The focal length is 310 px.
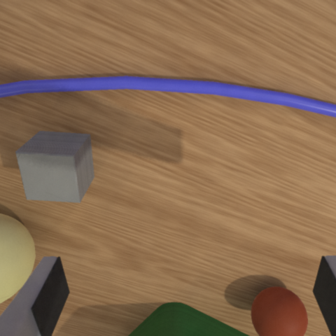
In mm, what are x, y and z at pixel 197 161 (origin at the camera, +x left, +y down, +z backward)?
(-18, -4, -185)

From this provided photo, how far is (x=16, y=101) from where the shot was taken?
17.6cm

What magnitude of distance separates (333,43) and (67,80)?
136mm

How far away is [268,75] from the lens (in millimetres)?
158

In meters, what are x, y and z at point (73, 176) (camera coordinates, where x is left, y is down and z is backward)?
(0.048, 0.005, -0.163)

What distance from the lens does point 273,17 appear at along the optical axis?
0.475 ft

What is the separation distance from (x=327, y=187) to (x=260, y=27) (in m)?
0.106

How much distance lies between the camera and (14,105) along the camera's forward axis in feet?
0.581

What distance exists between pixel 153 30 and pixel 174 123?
4.9cm

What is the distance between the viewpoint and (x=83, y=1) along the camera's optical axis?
0.149 m

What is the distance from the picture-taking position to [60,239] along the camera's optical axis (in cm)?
22.3

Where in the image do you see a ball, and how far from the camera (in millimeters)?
(278,313), 202 millimeters

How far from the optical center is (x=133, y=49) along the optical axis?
0.158m

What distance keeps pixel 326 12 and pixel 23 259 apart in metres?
0.210

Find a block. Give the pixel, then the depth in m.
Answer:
(56,166), 0.160 m

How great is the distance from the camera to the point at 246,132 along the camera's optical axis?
0.571 ft
